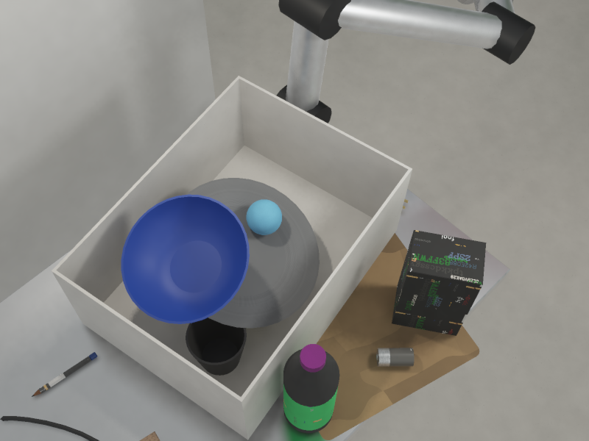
In the comparison between the bowl at x=185, y=259 and the spot at pixel x=364, y=44, the closer to the camera is the bowl at x=185, y=259.
The range from the camera to the pencil at x=65, y=373 is 104.2 cm.
From the viewpoint of this photo, the cup at x=216, y=345 is 106.7 cm away.
In this image, the depth of the box at x=439, y=282 is roughly 95.7 cm.
